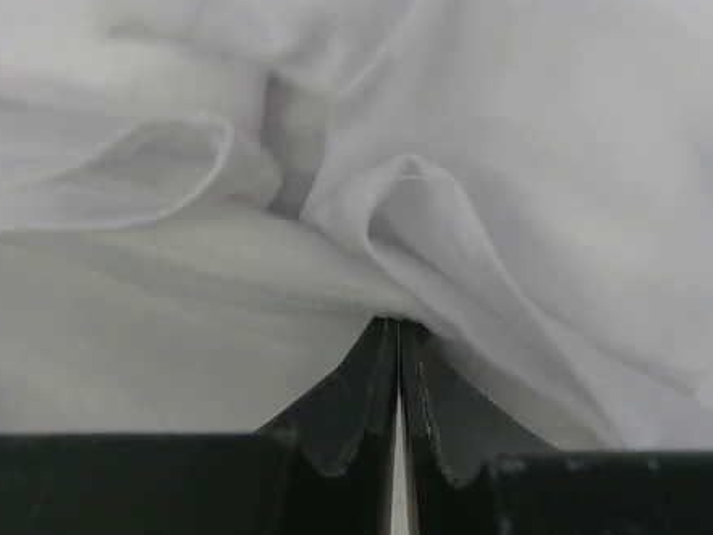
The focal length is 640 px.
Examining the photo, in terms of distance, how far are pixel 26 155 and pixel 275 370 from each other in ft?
0.262

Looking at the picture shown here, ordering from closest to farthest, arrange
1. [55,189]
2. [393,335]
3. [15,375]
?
[393,335] < [55,189] < [15,375]

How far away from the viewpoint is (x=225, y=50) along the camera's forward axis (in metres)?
0.142

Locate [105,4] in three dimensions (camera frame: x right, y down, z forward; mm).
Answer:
(-54, -57, 140)

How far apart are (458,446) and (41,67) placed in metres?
0.128

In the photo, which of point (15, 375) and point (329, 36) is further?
point (15, 375)

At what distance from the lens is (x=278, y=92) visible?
149 millimetres

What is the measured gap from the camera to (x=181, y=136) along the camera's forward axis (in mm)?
146

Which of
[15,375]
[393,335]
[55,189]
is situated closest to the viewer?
[393,335]

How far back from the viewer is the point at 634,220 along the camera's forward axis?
142 mm

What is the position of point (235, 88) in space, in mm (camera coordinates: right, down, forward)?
(-27, -41, 146)

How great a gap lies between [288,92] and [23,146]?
0.065 metres

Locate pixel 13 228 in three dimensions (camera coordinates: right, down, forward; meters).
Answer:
(-0.082, -0.009, 0.157)

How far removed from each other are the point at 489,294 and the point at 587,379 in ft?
0.096

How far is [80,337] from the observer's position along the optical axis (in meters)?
0.176

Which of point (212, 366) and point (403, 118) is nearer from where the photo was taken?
point (403, 118)

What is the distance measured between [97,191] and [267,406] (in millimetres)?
69

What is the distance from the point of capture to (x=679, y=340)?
148 millimetres

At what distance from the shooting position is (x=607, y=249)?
144 millimetres

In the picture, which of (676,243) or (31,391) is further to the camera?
(31,391)

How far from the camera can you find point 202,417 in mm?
176

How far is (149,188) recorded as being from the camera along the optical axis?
15.4 cm

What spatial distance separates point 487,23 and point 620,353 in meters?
0.083
